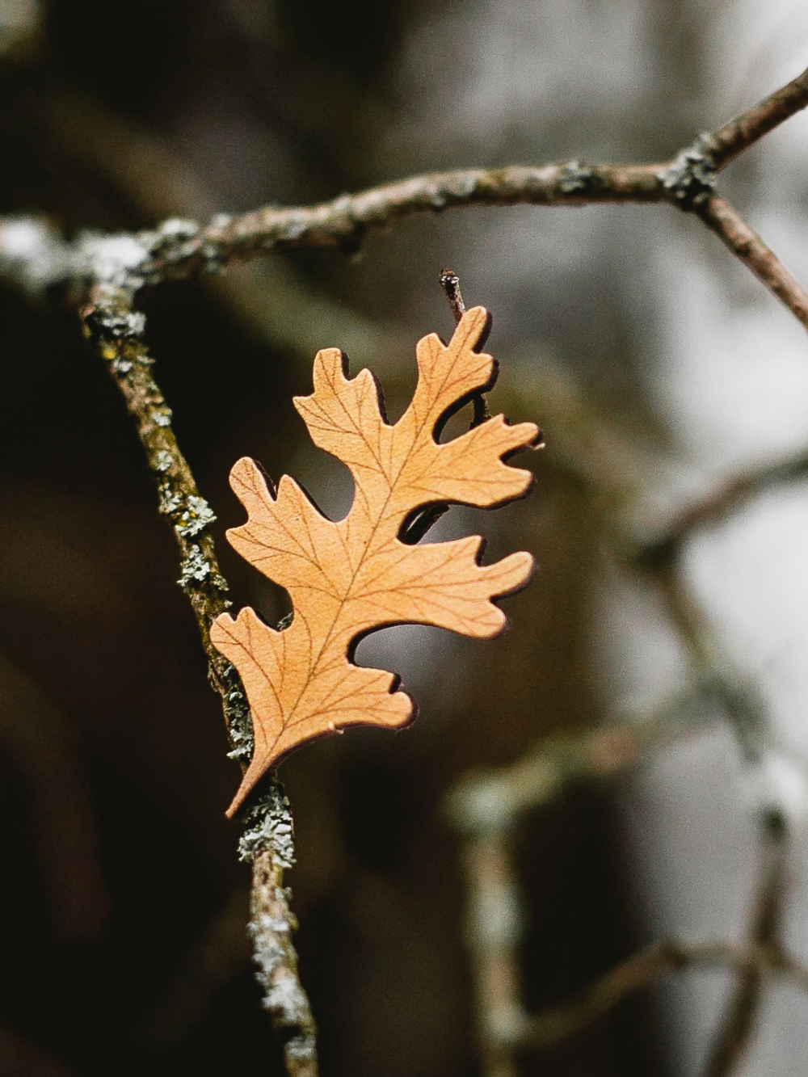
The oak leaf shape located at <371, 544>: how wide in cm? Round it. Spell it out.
three centimetres
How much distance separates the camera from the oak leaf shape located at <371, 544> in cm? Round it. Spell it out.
thirteen centimetres
